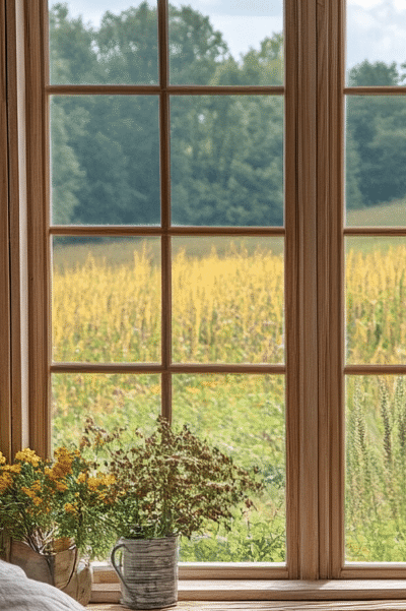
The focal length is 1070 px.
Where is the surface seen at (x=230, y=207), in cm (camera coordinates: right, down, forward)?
(9, -29, 324)

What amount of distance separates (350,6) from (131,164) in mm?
805

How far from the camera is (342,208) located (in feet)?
10.4

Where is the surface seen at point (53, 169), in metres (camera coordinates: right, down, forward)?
(-0.45, -0.41, 3.32)

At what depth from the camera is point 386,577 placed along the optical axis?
10.2 ft

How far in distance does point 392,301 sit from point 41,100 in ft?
3.97

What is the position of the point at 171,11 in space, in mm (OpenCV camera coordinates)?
(-91, -869, 3251)

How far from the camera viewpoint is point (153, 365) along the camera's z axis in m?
3.24

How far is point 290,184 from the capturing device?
10.5 feet

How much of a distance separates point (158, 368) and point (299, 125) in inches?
33.0

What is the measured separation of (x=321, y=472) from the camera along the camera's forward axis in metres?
3.15

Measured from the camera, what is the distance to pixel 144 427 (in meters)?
3.25

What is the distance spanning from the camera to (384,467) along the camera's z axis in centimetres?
315

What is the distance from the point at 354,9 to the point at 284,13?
210 millimetres

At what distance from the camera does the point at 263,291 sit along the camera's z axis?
10.5 ft

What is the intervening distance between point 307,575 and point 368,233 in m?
1.04

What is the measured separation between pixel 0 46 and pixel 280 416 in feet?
4.42

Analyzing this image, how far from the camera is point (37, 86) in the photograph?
3.28 m
